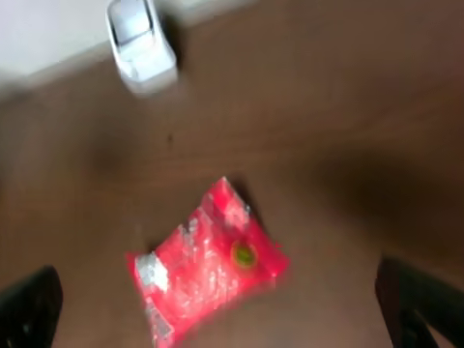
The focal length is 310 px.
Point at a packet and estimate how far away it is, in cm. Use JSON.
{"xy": [209, 255], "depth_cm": 30.6}
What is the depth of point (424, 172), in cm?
29.7
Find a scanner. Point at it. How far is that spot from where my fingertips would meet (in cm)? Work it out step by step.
Where the fingertips would meet: at (210, 287), depth ≈ 9.5 cm
Scanner: at (138, 43), depth ≈ 46.8 cm
Forward = object depth - fingertip depth = 46.8 - 9.5 = 37.3 cm
Right of the fingertips ≈ -10.8 cm
Down from the fingertips ≈ -22.8 cm
Straight-line distance = √(forward² + right² + down²) = √(37.3² + (-10.8)² + (-22.8)²) = 45.0 cm
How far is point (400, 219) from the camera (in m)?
0.290
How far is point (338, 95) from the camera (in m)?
0.367
